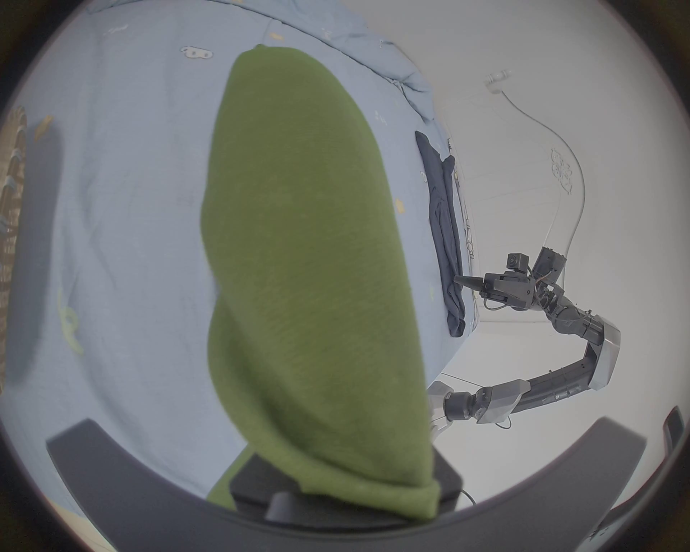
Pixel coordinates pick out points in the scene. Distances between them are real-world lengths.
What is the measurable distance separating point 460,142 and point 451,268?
84.3 centimetres

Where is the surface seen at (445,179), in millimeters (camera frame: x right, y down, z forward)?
(403, -389, 638)

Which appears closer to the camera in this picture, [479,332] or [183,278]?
[183,278]

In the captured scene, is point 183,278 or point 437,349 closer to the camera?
point 183,278

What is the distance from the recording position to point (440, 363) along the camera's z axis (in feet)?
1.619

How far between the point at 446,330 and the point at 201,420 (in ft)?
2.018

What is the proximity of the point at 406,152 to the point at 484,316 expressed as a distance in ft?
2.719

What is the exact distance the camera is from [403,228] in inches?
14.95

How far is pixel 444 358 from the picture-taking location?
0.515 meters

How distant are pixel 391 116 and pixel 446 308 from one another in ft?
1.972

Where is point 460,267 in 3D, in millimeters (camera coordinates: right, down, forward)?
(430, -31, 623)

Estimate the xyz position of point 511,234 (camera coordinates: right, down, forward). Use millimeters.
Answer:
(774, -194, 670)

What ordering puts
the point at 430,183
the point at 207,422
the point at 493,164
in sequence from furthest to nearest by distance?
the point at 493,164 > the point at 430,183 > the point at 207,422

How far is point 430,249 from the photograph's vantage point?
1.557 feet

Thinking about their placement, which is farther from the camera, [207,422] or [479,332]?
[479,332]

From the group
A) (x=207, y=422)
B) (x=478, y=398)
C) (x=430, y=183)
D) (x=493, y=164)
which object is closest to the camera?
(x=207, y=422)

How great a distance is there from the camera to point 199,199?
0.455 ft

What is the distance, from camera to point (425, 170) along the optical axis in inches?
20.43

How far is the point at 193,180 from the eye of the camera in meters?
0.133

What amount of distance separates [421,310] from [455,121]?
3.875 feet

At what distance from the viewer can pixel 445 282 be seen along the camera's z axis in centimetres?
51.9

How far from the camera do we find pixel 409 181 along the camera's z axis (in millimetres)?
430

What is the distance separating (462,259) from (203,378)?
893 mm
